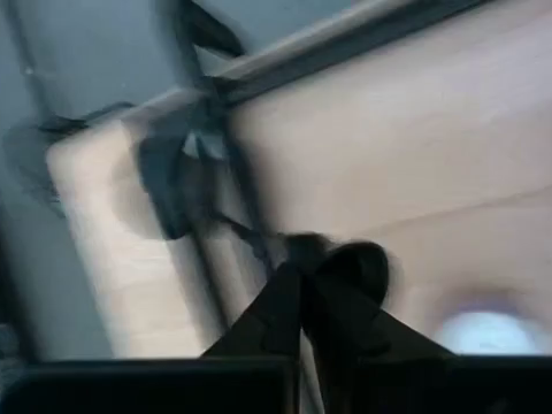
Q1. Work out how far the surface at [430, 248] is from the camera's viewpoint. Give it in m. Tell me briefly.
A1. The depth of the surface at [430, 248] is 0.259 meters.

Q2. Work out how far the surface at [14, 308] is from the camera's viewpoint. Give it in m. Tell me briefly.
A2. The depth of the surface at [14, 308] is 1.520 meters.

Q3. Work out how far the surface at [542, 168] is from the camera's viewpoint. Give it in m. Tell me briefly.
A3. The depth of the surface at [542, 168] is 0.229 meters.

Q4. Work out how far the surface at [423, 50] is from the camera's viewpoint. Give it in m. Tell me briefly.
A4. The depth of the surface at [423, 50] is 0.239 meters.

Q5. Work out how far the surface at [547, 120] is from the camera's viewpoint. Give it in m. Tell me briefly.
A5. The depth of the surface at [547, 120] is 0.225 meters.

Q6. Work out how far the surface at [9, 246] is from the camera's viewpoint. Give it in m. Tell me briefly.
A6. The depth of the surface at [9, 246] is 1.513 meters.

